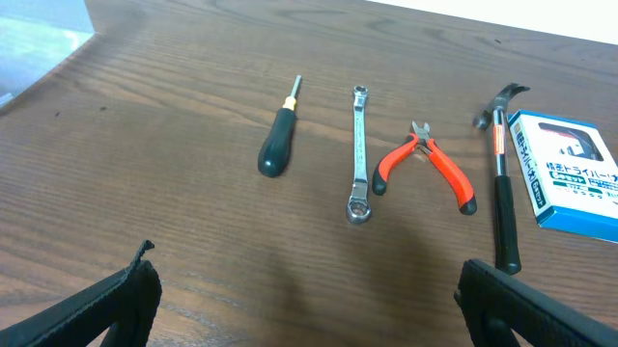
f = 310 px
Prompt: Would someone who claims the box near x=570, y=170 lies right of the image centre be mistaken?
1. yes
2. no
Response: 2

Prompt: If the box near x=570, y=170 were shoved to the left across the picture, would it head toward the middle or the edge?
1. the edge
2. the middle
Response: 2

